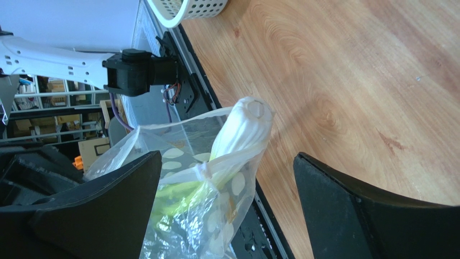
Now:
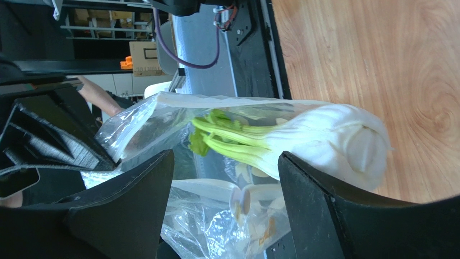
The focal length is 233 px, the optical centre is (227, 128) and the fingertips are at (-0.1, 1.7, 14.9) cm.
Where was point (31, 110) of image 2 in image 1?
[29, 161]
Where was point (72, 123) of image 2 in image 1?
[61, 170]
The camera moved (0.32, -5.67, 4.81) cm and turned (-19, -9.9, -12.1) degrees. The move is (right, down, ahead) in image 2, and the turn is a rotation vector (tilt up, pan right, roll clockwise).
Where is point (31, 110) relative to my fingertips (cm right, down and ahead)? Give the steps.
Match in image 1: (29, 161)
Lens distortion: small
With the camera's turn undone = (29, 161) rotated by (19, 9.9, 12.1) degrees = (90, 49)
Shift in y = 49 − 110 = -61 px
Pixels from centre = 49 − 128 = -79 px
Depth = (focal length × move down − pixels from centre × move ahead) / shift = (233 × (-5.67) − (-79) × 4.81) / (-61) = (-1321.11 − (-379.99)) / (-61) = -941.12 / (-61) = 15.4 cm
Right of the camera = (x − centre x) × depth / focal length = (31 − 227) × 15.4 / 233 = -13.0 cm
Down from the camera = (y − centre y) × depth / focal length = (110 − 128) × 15.4 / 233 = -1.2 cm
Offset = (right, down, depth) − fingertips = (-13.0, -1.2, 15.4) − (-0.1, 1.7, 14.9) = (-12.9, -2.9, 0.5) cm
Is that point where the fingertips would close? no
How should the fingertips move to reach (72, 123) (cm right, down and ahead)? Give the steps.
Match in image 1: (61, 170)
Lens distortion: small
With the camera's turn undone = (61, 170) rotated by (19, 9.9, 12.1) degrees = (116, 63)
Shift in y = 63 − 123 = -60 px
Pixels from centre = 63 − 128 = -65 px
Depth = (focal length × move down − pixels from centre × move ahead) / shift = (233 × (-5.67) − (-65) × 4.81) / (-60) = (-1321.11 − (-312.65)) / (-60) = -1008.46 / (-60) = 16.8 cm
Right of the camera = (x − centre x) × depth / focal length = (72 − 227) × 16.8 / 233 = -11.2 cm
Down from the camera = (y − centre y) × depth / focal length = (123 − 128) × 16.8 / 233 = -0.4 cm
Offset = (right, down, depth) − fingertips = (-11.2, -0.4, 16.8) − (-0.1, 1.7, 14.9) = (-11.1, -2.1, 1.9) cm
Is that point where the fingertips would close? no
